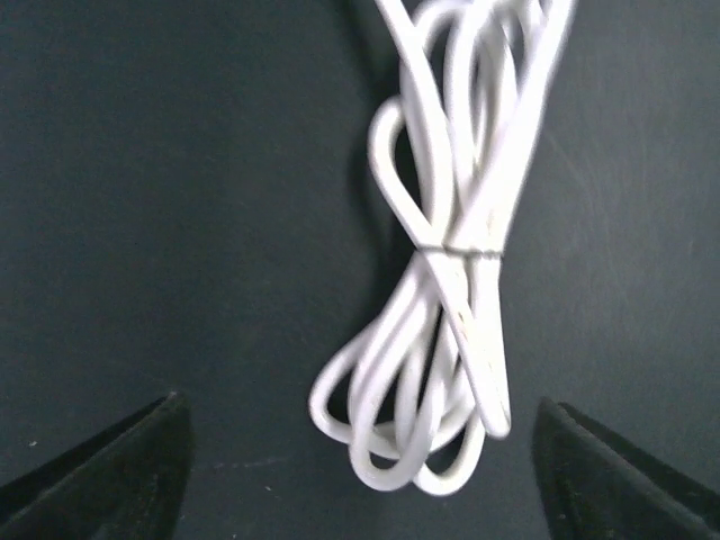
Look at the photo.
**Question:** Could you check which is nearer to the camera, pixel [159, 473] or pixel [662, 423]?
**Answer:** pixel [159, 473]

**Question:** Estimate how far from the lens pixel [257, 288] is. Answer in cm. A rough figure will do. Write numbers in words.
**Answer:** seventeen centimetres

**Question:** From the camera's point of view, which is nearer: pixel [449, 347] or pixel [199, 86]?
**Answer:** pixel [449, 347]

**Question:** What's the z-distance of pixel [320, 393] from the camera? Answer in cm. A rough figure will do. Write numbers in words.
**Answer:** seventeen centimetres

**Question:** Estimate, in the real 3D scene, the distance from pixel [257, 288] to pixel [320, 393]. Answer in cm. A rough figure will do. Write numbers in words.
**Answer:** five centimetres

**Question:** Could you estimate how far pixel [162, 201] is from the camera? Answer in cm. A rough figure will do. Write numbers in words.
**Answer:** eighteen centimetres

